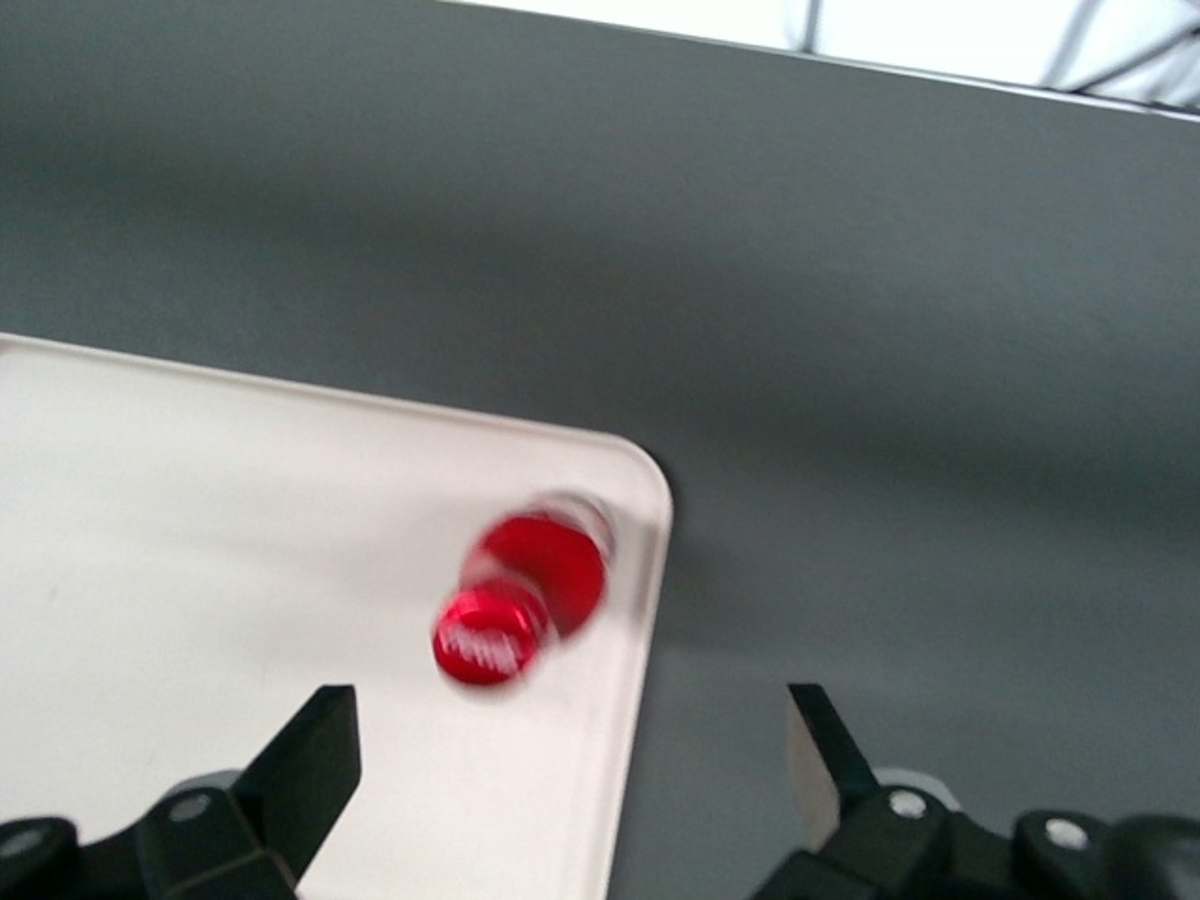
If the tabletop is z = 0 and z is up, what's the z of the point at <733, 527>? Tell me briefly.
Measured up from the tabletop, the point at <733, 527> is at 0.0 cm.
